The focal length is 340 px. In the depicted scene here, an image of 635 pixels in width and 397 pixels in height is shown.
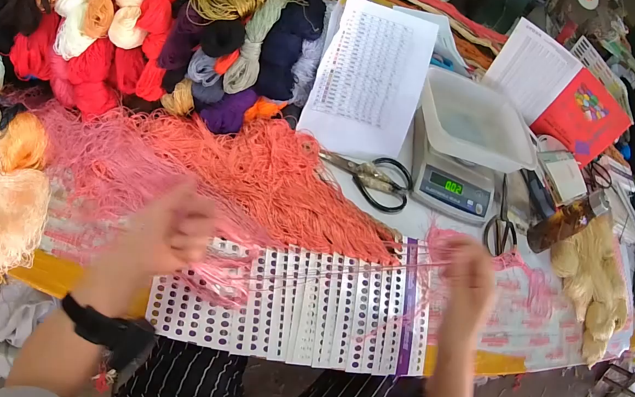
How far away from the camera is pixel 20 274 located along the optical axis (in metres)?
0.393

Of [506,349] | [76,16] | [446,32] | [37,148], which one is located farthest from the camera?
[446,32]

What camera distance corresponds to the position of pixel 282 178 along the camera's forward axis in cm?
57.2

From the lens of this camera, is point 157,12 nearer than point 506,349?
Yes

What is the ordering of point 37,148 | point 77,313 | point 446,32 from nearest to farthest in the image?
point 77,313, point 37,148, point 446,32

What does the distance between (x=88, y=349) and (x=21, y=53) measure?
20.00 inches

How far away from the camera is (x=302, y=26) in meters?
0.482

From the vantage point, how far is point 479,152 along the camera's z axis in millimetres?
660

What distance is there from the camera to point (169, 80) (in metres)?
0.479

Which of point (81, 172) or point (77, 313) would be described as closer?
point (77, 313)

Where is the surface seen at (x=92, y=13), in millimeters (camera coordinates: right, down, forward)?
(-319, -286, 365)

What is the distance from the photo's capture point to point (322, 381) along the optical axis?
62.2 cm

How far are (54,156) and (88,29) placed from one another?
256 millimetres

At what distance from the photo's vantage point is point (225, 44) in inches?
17.61

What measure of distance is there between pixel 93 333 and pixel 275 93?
44.1cm

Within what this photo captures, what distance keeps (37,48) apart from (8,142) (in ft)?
0.585

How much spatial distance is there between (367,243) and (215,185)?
27.2 centimetres

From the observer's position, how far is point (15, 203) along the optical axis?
16.17 inches

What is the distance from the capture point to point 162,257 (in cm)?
33.9

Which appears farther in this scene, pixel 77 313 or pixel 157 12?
pixel 157 12

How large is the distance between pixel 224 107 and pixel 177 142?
10.0cm

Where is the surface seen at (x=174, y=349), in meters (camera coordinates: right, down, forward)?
(-0.239, 0.268, 0.510)

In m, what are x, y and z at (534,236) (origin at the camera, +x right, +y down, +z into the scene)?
(0.555, 0.091, 0.719)
